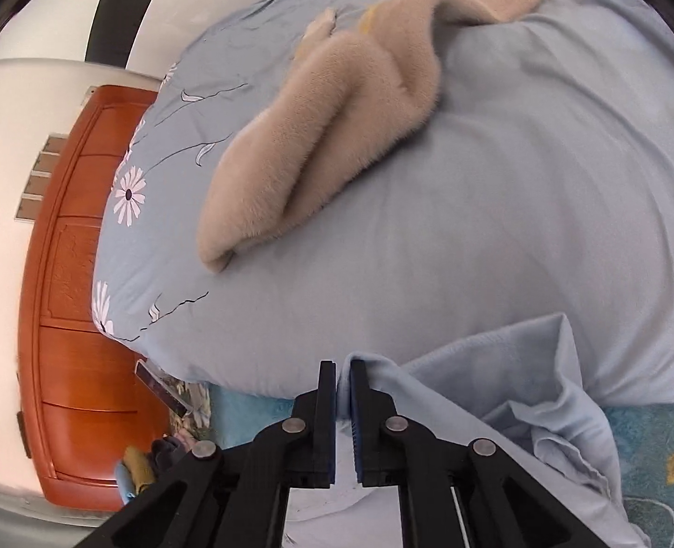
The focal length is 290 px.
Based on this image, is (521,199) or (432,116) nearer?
(521,199)

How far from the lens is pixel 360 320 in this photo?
0.189 meters

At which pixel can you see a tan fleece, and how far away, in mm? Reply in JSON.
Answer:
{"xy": [328, 129], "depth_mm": 175}

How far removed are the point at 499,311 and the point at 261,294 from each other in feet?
0.708

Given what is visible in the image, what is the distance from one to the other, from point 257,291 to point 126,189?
25.44 inches

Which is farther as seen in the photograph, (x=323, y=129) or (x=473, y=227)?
(x=323, y=129)

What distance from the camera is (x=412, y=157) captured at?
0.542ft

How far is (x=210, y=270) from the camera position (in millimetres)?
354

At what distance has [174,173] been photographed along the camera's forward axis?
0.577 metres

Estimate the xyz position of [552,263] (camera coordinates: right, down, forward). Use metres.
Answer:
(0.098, -0.007, 0.104)

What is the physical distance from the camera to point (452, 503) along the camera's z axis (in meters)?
0.045

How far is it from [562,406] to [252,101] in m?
0.633

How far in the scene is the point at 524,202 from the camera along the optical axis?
114mm

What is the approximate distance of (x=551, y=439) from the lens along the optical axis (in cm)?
8.2

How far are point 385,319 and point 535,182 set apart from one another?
0.388 feet

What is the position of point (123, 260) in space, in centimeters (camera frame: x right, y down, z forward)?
(-53.4, -4.5, 57.4)

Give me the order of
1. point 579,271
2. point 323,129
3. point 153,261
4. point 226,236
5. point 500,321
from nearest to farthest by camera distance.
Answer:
point 579,271 → point 500,321 → point 323,129 → point 226,236 → point 153,261

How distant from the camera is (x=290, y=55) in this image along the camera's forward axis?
0.425m
